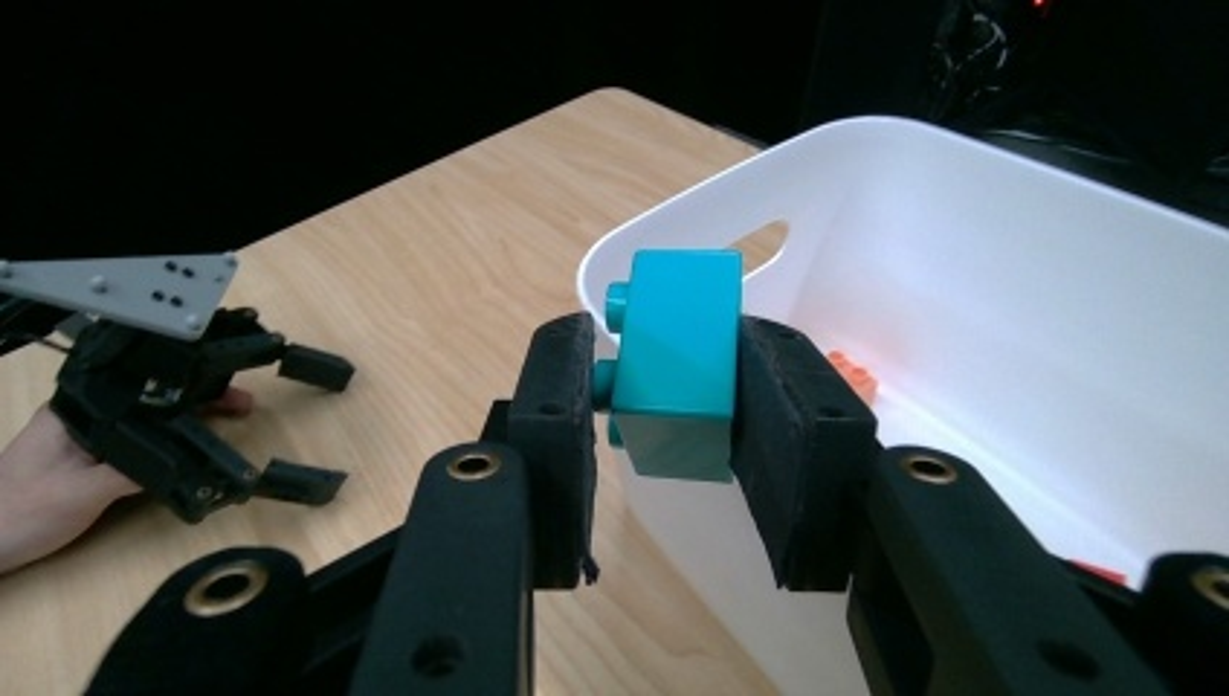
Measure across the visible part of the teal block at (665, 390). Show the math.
True size: about 4.5 cm
Endpoints: (661, 478), (673, 249)
Size in the image = sqrt((673 - 661)^2 + (478 - 249)^2) = 229 px
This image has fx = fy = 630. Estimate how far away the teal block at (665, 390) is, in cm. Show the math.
Distance = focal length * true size / size in the image = 630 * 4.5 / 229 = 12.4 cm
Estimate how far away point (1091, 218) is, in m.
0.233
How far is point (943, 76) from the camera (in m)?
1.480
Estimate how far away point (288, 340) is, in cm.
43.5
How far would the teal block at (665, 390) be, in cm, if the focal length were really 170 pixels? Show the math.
Distance = focal length * true size / size in the image = 170 * 4.5 / 229 = 3.3 cm
